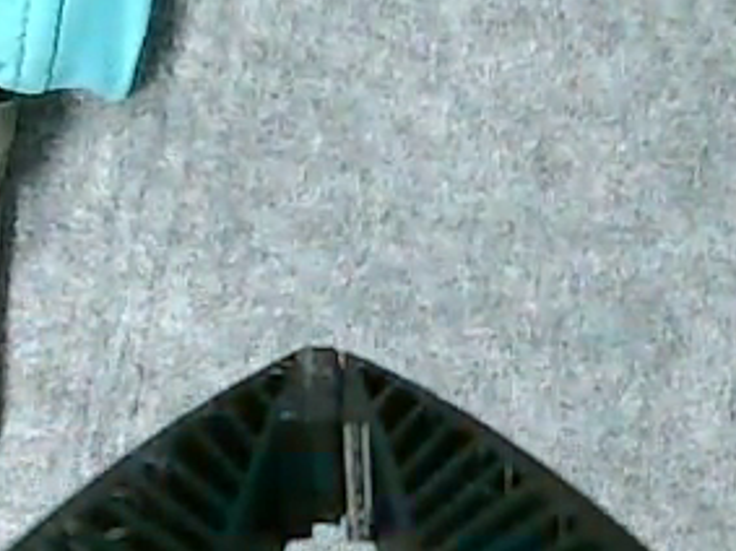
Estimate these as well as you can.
How far is point x=42, y=118 from where the picture was taken (meters)?
Estimated at 0.276m.
Check: point x=269, y=178 nearer than 0.1m to camera? Answer yes or no.
no
Quick one: point x=68, y=372 nearer the lens than point x=185, y=523? Answer yes or no.
no
Give me the depth of point x=284, y=68. [meters]
0.273m.
Give me the range from the camera to point x=250, y=253. [meters]
The depth is 0.278m.
Please compute the straight-line distance between point x=284, y=68 and point x=245, y=102. [meters]
0.012m or so.
How far is point x=42, y=118 to point x=185, y=523 (meters)?
I'd say 0.193m.
